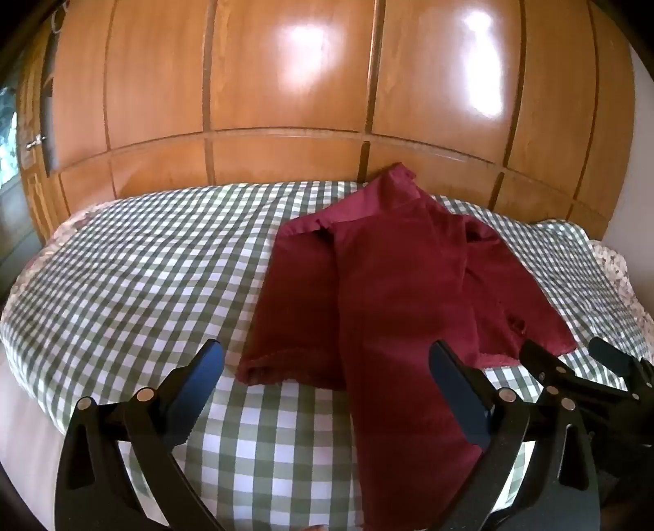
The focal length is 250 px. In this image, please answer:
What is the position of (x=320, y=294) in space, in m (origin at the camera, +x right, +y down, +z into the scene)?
(-0.009, 0.031, 0.293)

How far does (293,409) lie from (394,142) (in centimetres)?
56.9

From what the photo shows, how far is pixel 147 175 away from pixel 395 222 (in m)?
0.687

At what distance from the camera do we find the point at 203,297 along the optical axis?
0.287 meters

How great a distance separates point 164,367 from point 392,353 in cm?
22.9

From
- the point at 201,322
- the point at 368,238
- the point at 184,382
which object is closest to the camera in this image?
the point at 184,382

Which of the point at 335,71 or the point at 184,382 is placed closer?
the point at 184,382

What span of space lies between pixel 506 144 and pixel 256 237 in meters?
0.672

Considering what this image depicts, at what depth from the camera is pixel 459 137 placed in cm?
49.6

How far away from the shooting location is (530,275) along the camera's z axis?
1.057ft

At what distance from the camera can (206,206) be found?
1.541ft

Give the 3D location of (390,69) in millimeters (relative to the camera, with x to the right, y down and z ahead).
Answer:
(139, -439, 405)

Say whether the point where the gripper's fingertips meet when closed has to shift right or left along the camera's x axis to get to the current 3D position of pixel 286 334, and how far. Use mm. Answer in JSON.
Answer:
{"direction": "left", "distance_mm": 41}

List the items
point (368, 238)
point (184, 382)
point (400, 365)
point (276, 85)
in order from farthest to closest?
point (276, 85)
point (368, 238)
point (400, 365)
point (184, 382)

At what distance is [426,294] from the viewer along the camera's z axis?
0.263m

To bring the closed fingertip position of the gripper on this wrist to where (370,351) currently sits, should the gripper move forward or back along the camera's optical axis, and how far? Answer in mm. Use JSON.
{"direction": "forward", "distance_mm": 80}

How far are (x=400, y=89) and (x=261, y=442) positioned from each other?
0.647 meters

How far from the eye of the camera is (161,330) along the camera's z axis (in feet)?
0.784

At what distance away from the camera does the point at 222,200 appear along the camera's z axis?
1.603 ft

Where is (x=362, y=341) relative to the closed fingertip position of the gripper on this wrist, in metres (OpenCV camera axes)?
(0.032, 0.033, 0.090)

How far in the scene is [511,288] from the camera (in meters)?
0.304

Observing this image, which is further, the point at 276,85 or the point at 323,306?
the point at 276,85

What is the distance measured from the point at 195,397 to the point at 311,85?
1.902 feet

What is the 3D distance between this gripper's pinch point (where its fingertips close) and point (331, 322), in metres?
0.133

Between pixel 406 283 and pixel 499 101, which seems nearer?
pixel 406 283

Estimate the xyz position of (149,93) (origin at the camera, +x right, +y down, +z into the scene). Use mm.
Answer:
(-460, -451, 395)

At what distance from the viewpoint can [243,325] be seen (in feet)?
0.860
